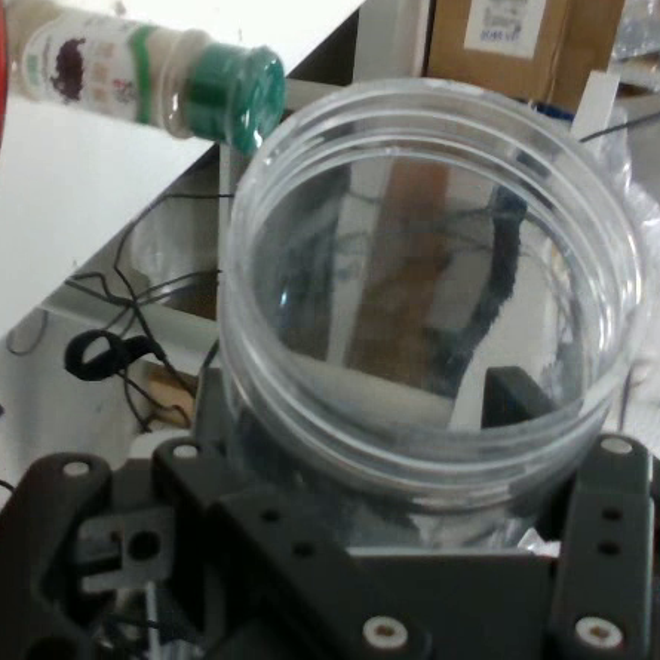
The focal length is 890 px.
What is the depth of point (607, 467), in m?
0.14
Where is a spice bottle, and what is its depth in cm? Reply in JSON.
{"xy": [171, 80], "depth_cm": 30.5}
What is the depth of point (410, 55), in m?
1.25
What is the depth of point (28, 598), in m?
0.11
